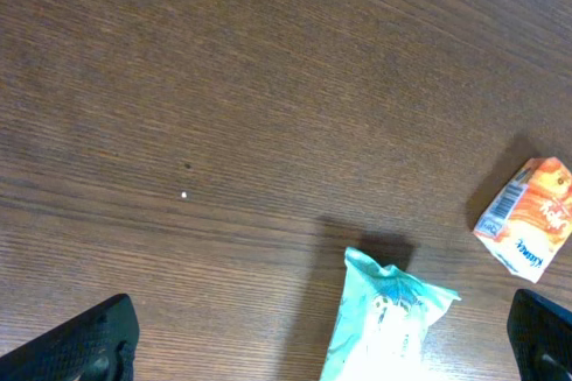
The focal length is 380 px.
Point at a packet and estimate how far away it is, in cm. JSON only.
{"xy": [532, 214], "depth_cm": 25.7}
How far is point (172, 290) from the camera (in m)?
0.219
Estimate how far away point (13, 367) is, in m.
0.061
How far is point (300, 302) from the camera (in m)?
0.243
